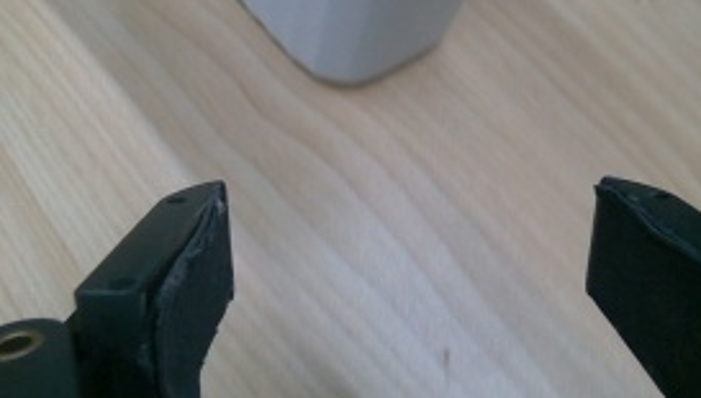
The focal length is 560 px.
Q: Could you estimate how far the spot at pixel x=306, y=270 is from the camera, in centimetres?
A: 16.3
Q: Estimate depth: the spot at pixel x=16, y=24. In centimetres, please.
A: 17.6
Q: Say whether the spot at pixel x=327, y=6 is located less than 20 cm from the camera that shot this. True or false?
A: True
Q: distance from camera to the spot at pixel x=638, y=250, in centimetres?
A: 8.0
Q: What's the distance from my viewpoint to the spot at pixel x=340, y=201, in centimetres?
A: 17.4
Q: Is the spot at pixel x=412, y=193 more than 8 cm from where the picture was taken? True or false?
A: True
